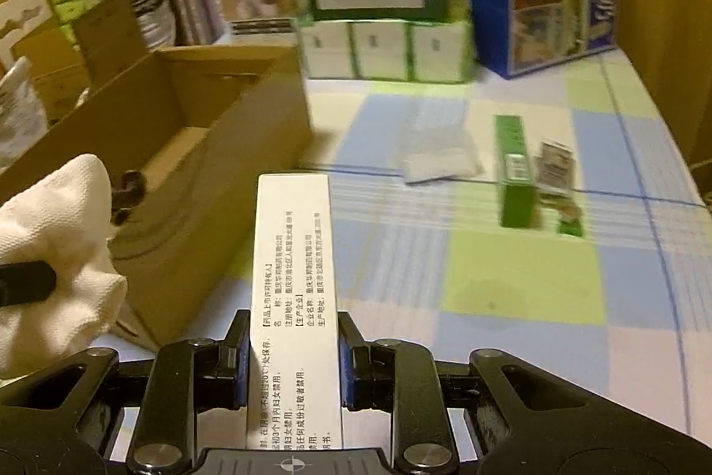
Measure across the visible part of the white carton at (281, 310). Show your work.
Physical span ≈ 2.4 cm
Opposite edges: (250, 310), (337, 312)
Span in pixels = √((337 - 250)² + (312 - 310)²) = 87 px
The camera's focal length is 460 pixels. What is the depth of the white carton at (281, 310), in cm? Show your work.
Depth = focal length × physical span / span in pixels = 460 × 2.4 / 87 = 12.7 cm
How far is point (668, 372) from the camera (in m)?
0.261
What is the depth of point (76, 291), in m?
0.198
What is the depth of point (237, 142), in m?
0.424
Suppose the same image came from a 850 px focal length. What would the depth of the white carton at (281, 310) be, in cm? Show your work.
Depth = focal length × physical span / span in pixels = 850 × 2.4 / 87 = 23.4 cm
